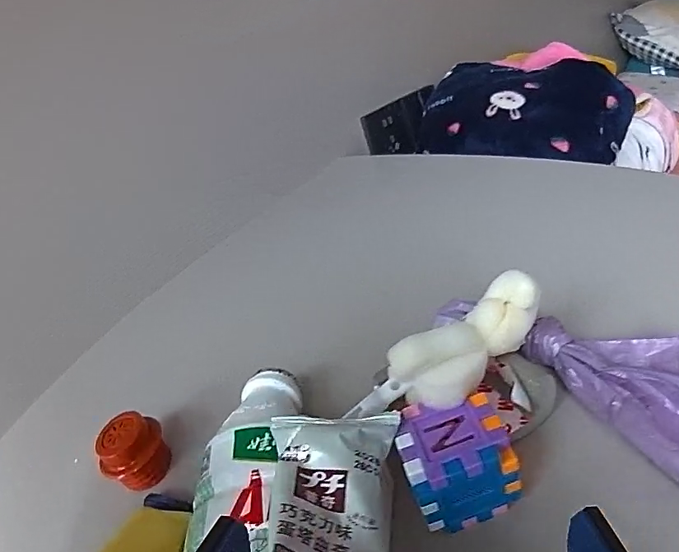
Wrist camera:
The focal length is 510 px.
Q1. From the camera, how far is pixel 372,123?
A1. 66.0 cm

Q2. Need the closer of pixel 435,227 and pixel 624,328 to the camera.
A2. Pixel 624,328

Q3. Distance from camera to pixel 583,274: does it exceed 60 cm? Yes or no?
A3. No

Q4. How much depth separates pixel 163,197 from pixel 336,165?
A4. 14.1 cm

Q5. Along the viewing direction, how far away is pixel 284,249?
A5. 44.7 cm

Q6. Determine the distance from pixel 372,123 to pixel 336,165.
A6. 9.8 cm

